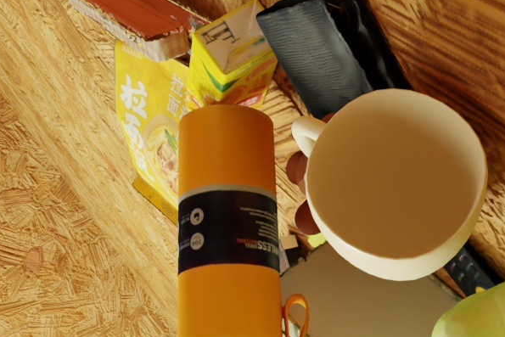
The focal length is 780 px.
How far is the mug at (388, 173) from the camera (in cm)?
45.8
